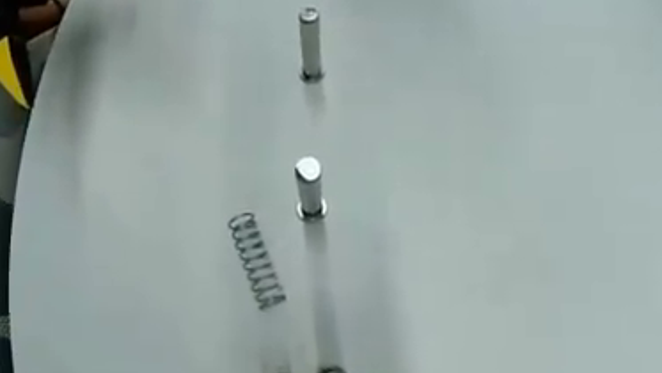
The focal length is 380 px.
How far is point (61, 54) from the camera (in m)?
0.259
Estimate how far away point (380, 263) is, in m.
0.212
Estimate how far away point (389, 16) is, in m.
0.259
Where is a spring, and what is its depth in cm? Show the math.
Pixel: (260, 270)
Edges: (237, 215), (273, 306)
Size in pixels = sqrt((273 - 237)^2 + (306 - 215)^2) = 98 px
True size: about 5.7 cm
Distance from the camera = focal length * true size / size in pixels = 380 * 5.7 / 98 = 22.1 cm
